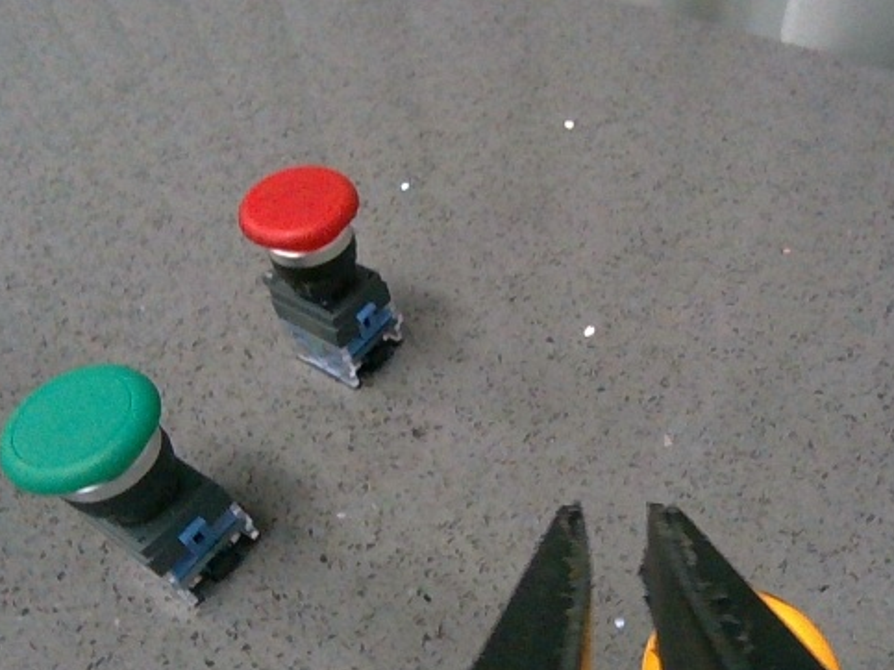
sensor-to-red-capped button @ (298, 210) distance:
23.3 centimeters
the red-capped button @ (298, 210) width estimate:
3.6 centimeters
